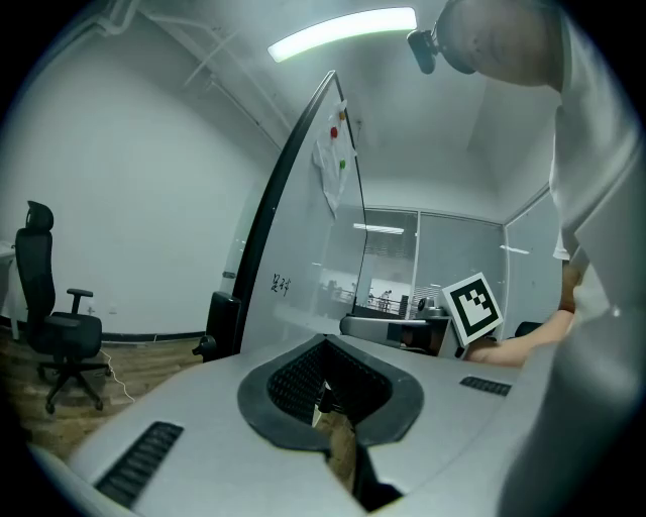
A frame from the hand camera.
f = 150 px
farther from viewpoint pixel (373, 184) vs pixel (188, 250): Pixel (373, 184)
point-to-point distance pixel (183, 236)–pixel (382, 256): 2.5 meters
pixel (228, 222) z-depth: 1.9 meters
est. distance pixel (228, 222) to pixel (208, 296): 1.1 meters
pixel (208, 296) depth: 1.8 meters
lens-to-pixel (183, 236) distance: 1.4 meters
